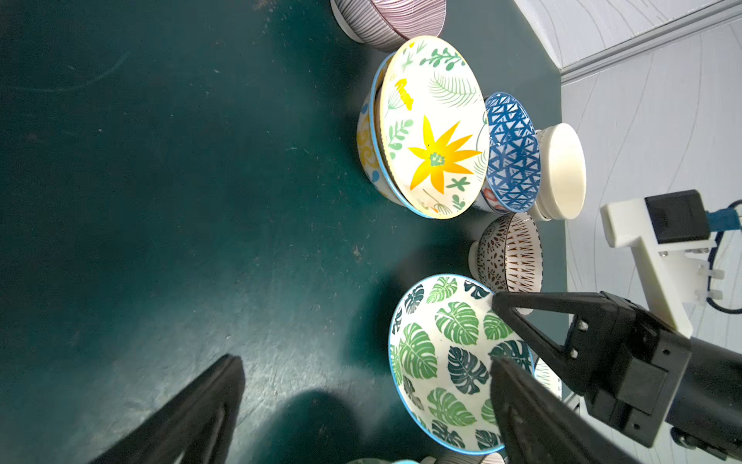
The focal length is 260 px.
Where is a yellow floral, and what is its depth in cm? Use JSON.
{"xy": [439, 155], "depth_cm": 23.4}
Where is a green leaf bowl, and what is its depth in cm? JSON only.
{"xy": [449, 334], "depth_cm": 23.6}
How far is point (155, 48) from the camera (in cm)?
13.6
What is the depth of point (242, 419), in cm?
15.4
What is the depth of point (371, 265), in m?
0.223
